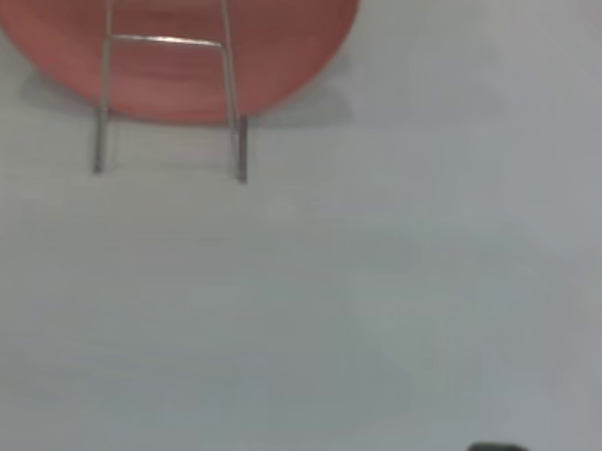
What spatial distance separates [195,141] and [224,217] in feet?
0.194

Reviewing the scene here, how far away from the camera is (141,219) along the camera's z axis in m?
0.522

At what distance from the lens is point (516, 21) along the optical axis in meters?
0.647

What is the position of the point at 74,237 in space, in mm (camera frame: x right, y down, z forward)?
(-127, 7, 510)

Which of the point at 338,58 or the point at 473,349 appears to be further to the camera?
the point at 338,58

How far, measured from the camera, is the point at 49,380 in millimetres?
459

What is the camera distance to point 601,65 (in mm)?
630

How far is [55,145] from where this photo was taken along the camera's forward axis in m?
0.545

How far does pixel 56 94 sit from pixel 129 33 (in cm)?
6.7

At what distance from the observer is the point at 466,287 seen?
519mm

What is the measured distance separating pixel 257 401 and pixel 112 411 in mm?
74

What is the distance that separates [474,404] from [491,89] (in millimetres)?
223

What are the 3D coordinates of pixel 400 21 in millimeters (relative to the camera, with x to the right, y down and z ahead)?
(66, -136, 636)

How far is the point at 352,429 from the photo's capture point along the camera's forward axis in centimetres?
46.3

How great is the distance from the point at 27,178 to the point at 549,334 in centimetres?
30.7

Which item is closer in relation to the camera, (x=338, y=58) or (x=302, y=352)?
(x=302, y=352)

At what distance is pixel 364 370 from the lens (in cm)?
48.3

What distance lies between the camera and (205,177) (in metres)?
0.544

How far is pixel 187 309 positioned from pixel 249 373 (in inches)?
1.95

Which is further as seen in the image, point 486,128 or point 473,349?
point 486,128

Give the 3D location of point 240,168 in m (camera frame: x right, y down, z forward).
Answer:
(-0.036, -0.034, 0.549)
